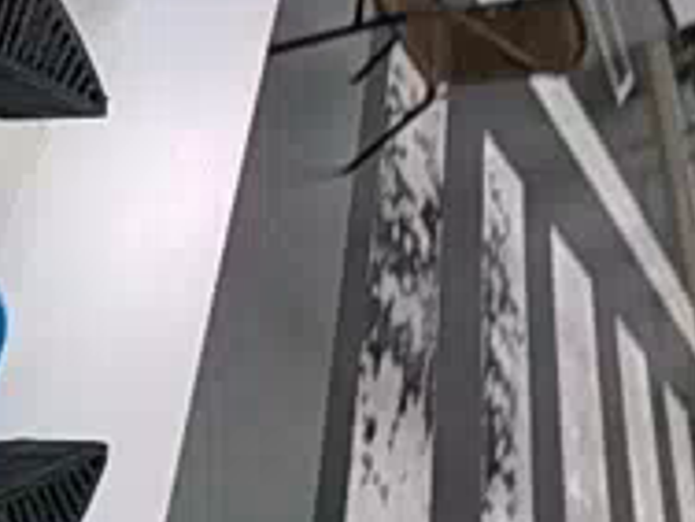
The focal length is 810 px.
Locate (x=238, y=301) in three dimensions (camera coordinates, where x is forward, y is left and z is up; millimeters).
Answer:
(1792, 240, -91)

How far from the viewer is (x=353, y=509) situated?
1.935 meters

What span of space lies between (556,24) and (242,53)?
5.280 feet

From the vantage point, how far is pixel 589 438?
3.541 m

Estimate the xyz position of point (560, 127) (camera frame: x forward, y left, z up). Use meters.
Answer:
(4.514, -1.204, 0.752)

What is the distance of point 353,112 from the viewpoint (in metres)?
2.486

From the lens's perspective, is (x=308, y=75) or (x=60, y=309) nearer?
(x=60, y=309)

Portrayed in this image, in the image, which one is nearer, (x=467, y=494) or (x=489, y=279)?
(x=467, y=494)

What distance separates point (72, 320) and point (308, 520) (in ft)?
4.667

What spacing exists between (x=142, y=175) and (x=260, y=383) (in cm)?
127.5

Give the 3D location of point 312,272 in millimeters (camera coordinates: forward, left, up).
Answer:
(2064, 88, -29)

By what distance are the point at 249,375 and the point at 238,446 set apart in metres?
0.162

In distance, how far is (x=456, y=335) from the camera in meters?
2.668

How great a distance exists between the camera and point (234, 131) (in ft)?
2.135

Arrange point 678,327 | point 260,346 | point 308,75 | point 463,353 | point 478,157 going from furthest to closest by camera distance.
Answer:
point 678,327, point 478,157, point 463,353, point 308,75, point 260,346

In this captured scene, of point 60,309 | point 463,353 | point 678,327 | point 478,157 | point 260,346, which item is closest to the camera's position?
point 60,309

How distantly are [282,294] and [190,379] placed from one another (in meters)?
1.392

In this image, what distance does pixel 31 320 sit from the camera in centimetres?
44.9

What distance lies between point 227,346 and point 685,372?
4.891 meters

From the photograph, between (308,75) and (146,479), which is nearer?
(146,479)

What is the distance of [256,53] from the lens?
0.709 m

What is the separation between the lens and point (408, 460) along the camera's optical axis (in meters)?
2.201

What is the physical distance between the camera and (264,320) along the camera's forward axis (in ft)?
6.064
